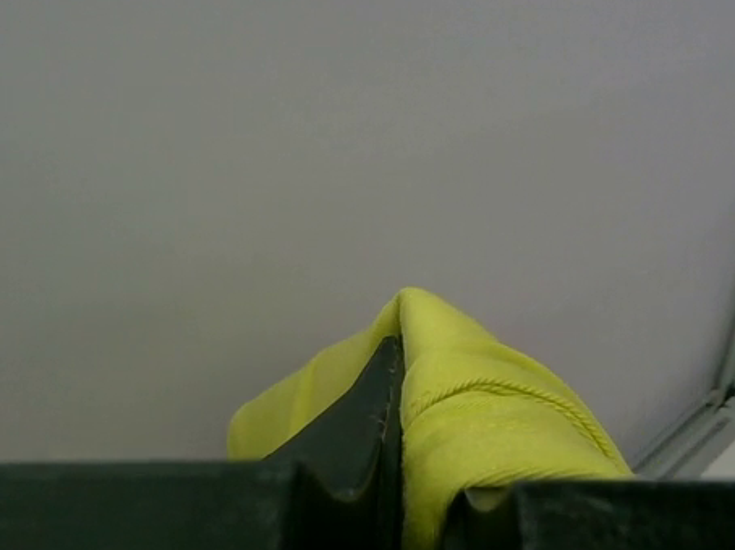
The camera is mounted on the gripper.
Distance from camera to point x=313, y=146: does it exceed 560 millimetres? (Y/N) N.
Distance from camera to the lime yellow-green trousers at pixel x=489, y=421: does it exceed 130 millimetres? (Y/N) N.
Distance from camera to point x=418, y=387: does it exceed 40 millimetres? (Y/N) Y.
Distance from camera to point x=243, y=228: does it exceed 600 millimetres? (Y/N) N.
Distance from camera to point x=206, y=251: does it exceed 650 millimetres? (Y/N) N.
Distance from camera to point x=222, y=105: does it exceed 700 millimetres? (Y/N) N.
